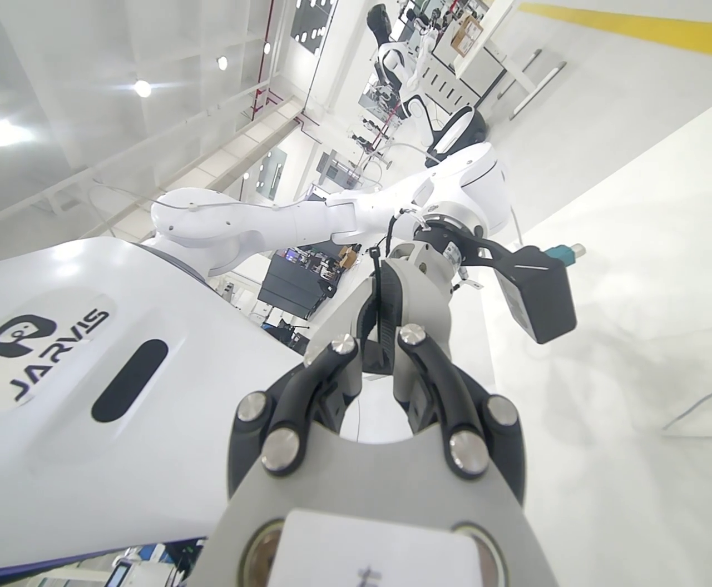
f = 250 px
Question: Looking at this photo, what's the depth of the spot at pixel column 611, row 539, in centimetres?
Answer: Approximately 25.1 cm.

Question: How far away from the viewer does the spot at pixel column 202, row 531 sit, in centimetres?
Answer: Approximately 25.5 cm.

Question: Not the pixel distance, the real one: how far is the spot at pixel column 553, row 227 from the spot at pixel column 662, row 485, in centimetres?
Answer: Roughly 40.9 cm in a straight line.

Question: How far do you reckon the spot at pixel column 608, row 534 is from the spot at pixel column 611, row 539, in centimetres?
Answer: Around 0.4 cm.

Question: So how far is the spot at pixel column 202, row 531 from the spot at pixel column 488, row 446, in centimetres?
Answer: Straight line: 35.8 cm.

